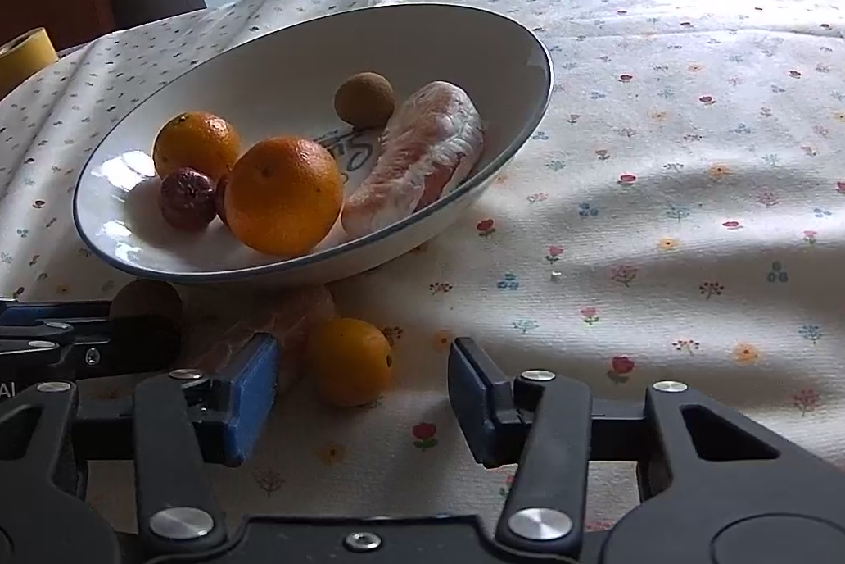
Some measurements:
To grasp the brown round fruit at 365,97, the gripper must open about 3 centimetres.
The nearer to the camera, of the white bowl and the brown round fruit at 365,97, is the brown round fruit.
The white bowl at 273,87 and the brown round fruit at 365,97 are 7 centimetres apart.
